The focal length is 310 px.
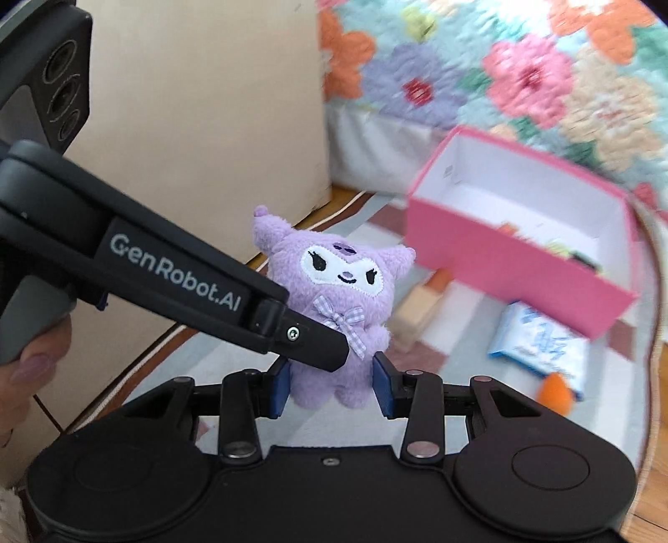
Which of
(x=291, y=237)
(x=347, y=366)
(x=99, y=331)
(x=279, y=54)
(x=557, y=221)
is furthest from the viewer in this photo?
(x=557, y=221)

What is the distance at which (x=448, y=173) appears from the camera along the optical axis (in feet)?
1.47

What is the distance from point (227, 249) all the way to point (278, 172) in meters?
0.12

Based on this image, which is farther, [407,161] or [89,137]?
[407,161]

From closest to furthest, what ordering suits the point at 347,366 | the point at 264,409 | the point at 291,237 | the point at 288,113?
the point at 264,409 < the point at 347,366 < the point at 291,237 < the point at 288,113

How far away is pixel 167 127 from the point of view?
233 millimetres

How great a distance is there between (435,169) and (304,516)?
16.55 inches

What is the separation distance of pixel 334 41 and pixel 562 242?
0.47 metres

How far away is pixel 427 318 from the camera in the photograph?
0.32 m

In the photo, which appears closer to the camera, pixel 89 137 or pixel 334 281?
pixel 334 281

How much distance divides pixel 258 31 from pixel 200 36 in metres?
0.08

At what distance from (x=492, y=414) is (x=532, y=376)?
11.22 inches

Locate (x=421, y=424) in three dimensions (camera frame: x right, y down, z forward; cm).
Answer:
(2.2, 3.2, 6.8)

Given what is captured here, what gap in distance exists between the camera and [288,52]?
0.29m

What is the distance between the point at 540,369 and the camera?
0.881 ft

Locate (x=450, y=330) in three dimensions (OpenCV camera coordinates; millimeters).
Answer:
(135, 45, 330)

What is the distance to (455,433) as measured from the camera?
0.814 feet

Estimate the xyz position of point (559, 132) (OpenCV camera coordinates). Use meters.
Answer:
(0.336, -0.230, 0.320)

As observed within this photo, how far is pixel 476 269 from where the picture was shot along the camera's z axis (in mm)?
337

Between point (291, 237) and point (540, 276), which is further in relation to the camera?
point (540, 276)

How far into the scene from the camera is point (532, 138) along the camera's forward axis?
0.37 metres

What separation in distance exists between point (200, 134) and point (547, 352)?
1.425ft

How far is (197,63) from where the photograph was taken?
0.22 metres
